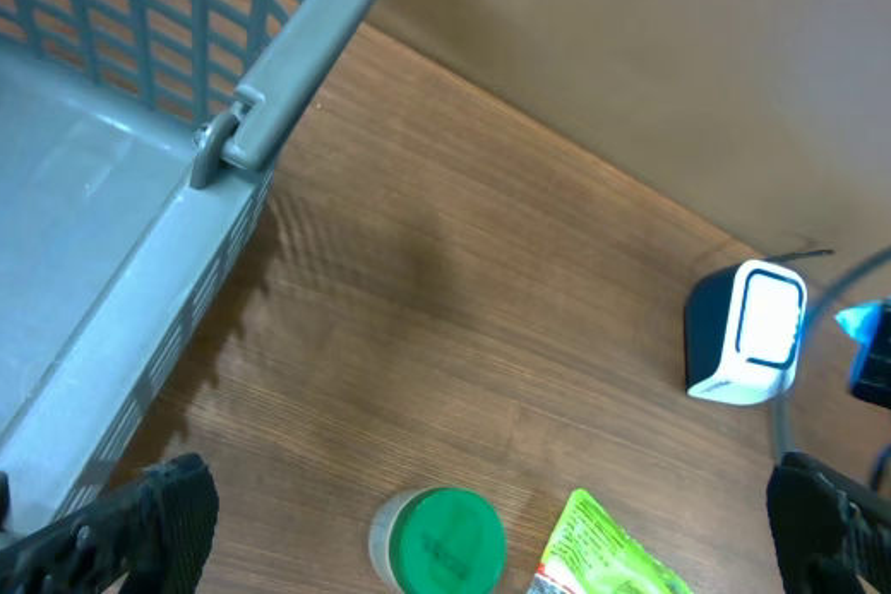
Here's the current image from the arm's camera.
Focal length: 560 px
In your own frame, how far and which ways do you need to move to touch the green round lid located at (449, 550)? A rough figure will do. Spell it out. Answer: twenty-five millimetres left, then two hundred four millimetres down, then one hundred forty-nine millimetres forward
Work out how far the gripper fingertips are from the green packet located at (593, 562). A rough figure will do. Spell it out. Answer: three hundred sixty-nine millimetres
